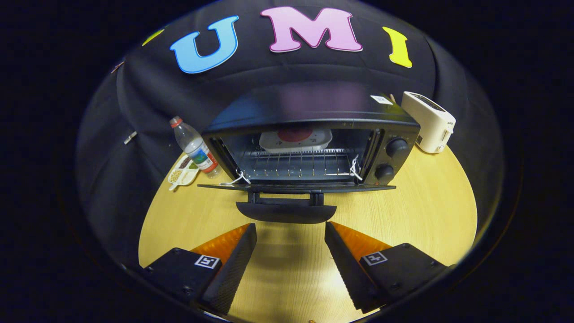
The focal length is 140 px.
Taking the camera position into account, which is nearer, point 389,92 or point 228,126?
point 228,126

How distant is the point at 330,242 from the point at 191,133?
1.117 feet

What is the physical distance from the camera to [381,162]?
179 mm

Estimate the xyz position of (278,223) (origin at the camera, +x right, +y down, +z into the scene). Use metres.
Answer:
(-0.023, 0.125, 0.241)

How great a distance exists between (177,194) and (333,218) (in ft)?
1.32

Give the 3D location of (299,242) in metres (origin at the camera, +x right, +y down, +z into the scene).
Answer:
(0.014, 0.155, 0.212)

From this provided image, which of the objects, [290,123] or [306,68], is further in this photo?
[306,68]

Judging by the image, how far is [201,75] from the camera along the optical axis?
43.0 centimetres

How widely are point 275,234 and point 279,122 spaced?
0.21m

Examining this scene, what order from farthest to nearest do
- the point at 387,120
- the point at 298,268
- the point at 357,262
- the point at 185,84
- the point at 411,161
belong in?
the point at 185,84, the point at 411,161, the point at 298,268, the point at 387,120, the point at 357,262

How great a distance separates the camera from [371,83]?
482 mm

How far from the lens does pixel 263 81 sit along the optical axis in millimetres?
505

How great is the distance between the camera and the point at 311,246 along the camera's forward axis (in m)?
0.20

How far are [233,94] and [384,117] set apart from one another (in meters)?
0.63

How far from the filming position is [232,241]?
0.10 m

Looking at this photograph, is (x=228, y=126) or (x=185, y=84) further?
(x=185, y=84)

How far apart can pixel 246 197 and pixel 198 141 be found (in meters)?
0.18

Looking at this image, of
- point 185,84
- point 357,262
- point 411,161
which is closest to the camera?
point 357,262

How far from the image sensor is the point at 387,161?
0.18 metres

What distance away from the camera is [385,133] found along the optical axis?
13.9cm

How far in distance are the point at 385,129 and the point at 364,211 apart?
0.609 feet

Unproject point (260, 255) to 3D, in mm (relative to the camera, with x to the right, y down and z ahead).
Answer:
(-54, 183, 198)

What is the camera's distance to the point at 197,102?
0.54 m
